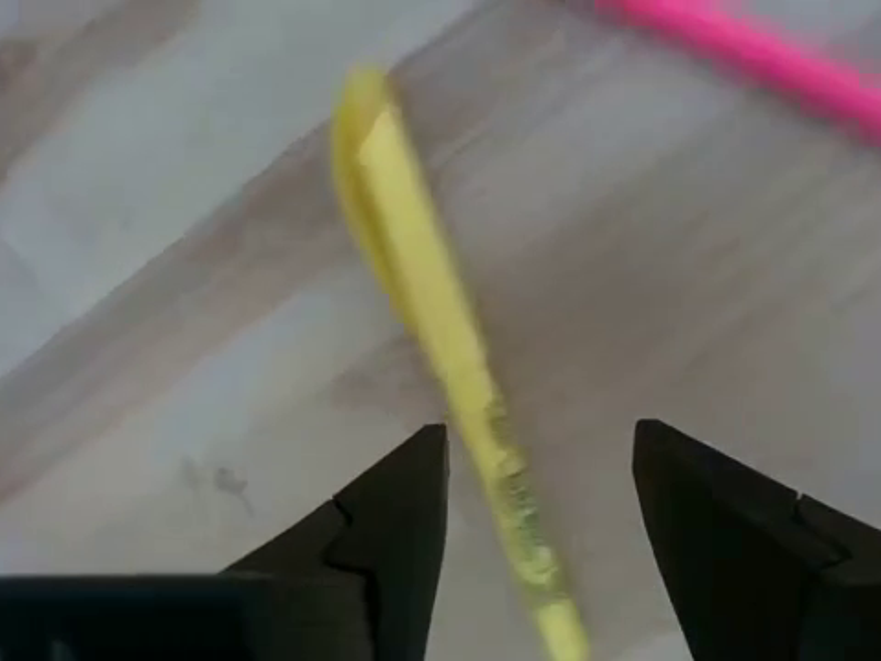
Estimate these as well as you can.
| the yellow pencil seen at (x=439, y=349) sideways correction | 19 mm left |
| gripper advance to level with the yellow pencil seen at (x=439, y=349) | 14 mm |
